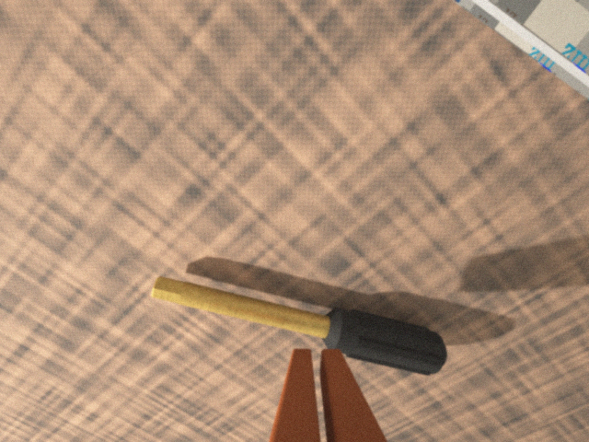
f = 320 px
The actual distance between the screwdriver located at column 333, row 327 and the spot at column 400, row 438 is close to 0.101 metres.
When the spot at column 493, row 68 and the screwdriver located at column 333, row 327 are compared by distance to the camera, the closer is the spot at column 493, row 68.
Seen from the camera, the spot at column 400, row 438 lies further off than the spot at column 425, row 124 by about 0.072 metres.
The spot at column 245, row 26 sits 0.088 metres from the camera.
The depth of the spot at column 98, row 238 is 0.114 metres.
